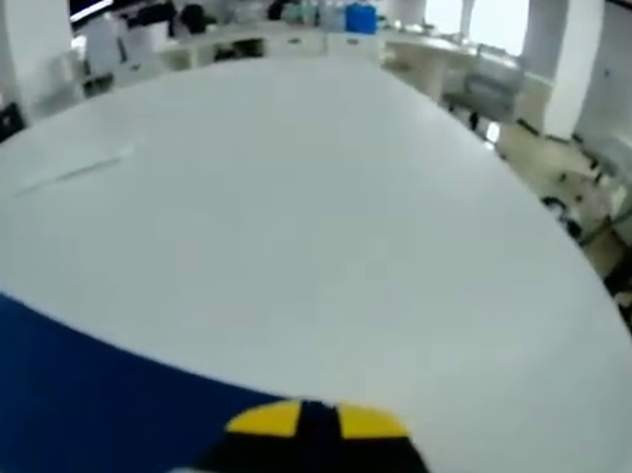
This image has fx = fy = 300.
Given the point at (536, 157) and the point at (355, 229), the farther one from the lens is the point at (536, 157).
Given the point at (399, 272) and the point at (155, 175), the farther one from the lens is the point at (155, 175).
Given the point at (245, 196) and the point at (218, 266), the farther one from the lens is the point at (245, 196).
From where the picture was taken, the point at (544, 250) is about 8.2 in away.
